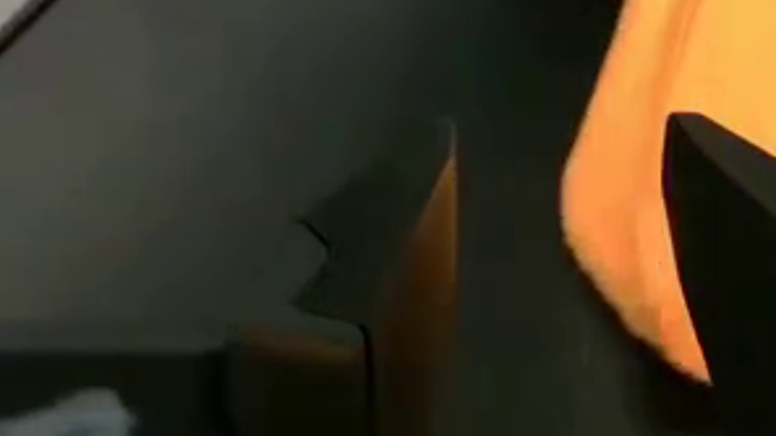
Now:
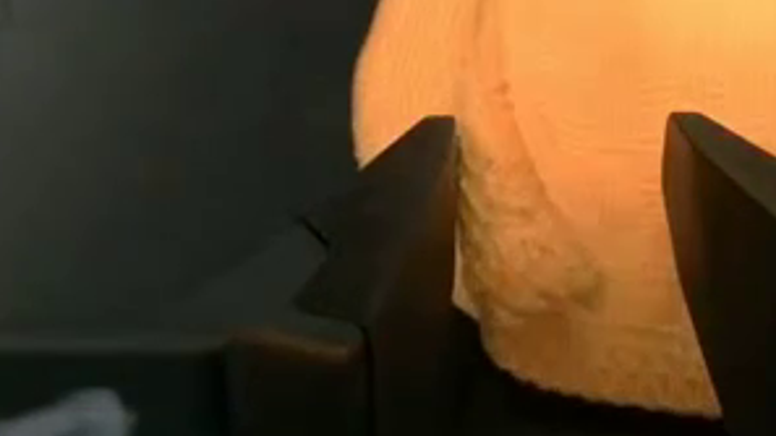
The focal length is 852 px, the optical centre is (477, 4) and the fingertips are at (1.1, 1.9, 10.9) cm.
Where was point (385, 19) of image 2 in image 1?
[584, 150]
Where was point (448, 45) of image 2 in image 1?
[627, 164]
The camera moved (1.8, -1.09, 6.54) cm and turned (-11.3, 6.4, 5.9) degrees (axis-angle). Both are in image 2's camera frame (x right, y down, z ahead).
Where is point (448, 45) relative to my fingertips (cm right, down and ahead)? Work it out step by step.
In image 1: (627, 164)
Lens distortion: small
Corrected for the turn = (627, 164) rotated by (11.3, -6.4, -5.9) degrees = (535, -18)
Shift in x = 535 - 448 = 87 px
Pixels from centre = 535 - 477 = 58 px
Depth = (focal length * move right - pixels from centre * move ahead) / shift = (852 * 1.8 - 58 * 6.54) / 87 = (1533.6 - 379.32) / 87 = 1154.28 / 87 = 13.3 cm
Right of the camera = (x - centre x) * depth / focal length = (448 - 477) * 13.3 / 852 = -0.5 cm
Down from the camera = (y - centre y) * depth / focal length = (45 - 4) * 13.3 / 852 = 0.6 cm
From the fingertips = (right, down, depth) - fingertips = (-0.5, 0.6, 13.3) - (1.1, 1.9, 10.9) = (-1.6, -1.3, 2.4) cm
Between the fingers? no
